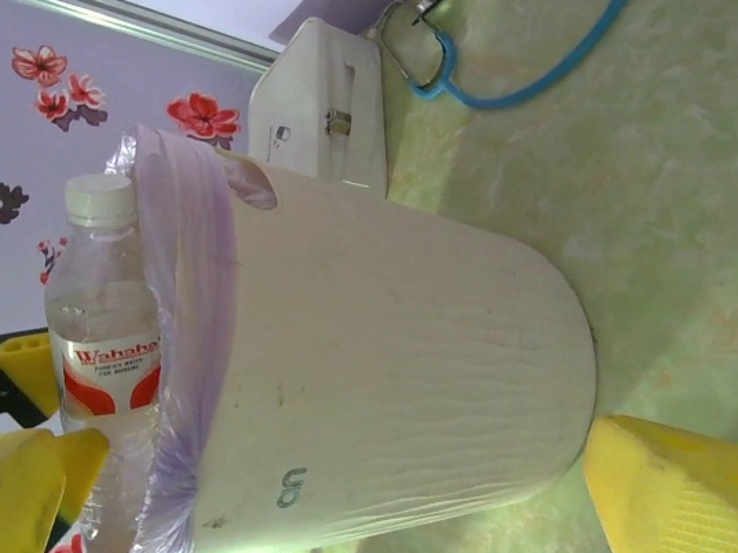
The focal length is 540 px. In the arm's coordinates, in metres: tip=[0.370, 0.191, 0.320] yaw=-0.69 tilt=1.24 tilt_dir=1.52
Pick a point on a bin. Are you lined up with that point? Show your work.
Bin: at (380, 367)
Spot straight below the gripper: right of the picture
Gap right in the picture ≈ -0.124 m
Gap up in the picture ≈ 0.045 m
Picture right, in the arm's axes = (cos(yaw), sin(yaw)) = (cos(-0.69), sin(-0.69)) = (0.771, -0.637)
Picture up, in the arm's axes = (-sin(yaw), cos(yaw)) = (0.637, 0.771)
Move = gap right · picture right + gap up · picture up = -0.124 · (0.771, -0.637) + 0.045 · (0.637, 0.771) = (-0.067, 0.114) m
Goal = tip + move = (0.370, 0.191) + (-0.067, 0.114) = (0.303, 0.305) m
Distance to move = √((-0.067)² + 0.114²) = 0.132 m
Lined up (within 0.02 m)? 0.132 ≥ 0.02, so no
